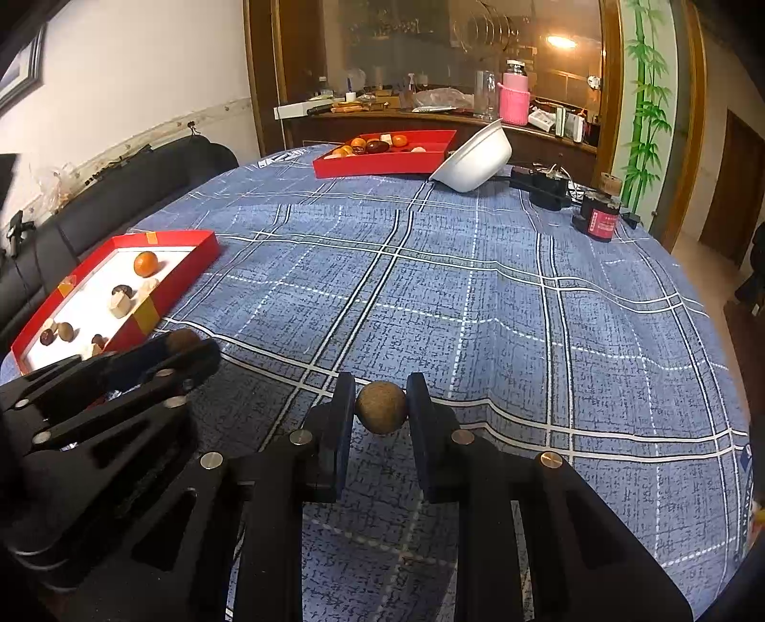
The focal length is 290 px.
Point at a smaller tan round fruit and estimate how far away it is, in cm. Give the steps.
Position in the image: (381, 408)
Endpoints: (380, 380), (380, 435)
Span in pixels = 435 − 380 = 55 px
Actual span ≈ 2.1 cm
Distance from the camera = focal length × actual span ÷ span in pixels = 290 × 2.1 ÷ 55 = 11.1 cm
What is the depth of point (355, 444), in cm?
14.2
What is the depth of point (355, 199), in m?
0.392
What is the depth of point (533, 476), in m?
0.061
